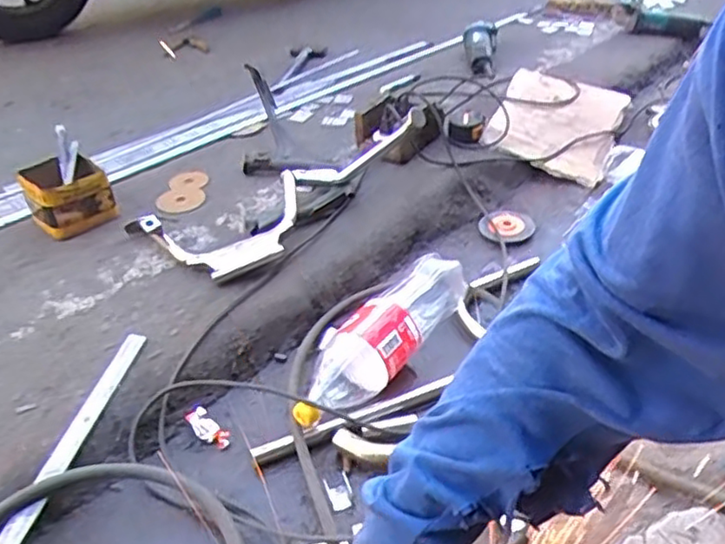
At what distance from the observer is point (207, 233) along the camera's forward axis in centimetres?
108.3

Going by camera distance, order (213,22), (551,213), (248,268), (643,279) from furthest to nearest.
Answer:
1. (213,22)
2. (551,213)
3. (248,268)
4. (643,279)

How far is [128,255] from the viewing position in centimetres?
102.1

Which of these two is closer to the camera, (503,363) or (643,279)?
(643,279)

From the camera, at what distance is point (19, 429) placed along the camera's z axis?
75.7 centimetres

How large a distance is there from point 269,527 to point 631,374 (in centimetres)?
45.8

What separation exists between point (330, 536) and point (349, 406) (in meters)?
0.181

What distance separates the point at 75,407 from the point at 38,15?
161.7cm

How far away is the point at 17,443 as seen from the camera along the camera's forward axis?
0.742 m

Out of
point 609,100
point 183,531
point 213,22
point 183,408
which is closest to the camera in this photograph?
point 183,531

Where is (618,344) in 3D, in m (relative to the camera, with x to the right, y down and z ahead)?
(0.146, 0.041, 0.372)

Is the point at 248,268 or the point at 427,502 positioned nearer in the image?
the point at 427,502

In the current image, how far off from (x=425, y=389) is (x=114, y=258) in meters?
0.521

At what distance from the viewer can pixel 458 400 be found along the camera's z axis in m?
0.422

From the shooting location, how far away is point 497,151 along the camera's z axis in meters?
1.326

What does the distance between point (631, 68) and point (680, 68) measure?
0.137m

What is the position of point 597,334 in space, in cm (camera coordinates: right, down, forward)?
(13.8, 3.7, 38.2)

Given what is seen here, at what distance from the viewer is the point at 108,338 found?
0.876 meters

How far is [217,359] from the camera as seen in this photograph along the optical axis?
0.875 m

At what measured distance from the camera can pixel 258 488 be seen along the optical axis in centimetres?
74.6

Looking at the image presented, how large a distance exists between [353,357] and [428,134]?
0.655m

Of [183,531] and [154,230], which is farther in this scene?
[154,230]

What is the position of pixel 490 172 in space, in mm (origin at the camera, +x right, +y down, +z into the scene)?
(249, -195, 1278)
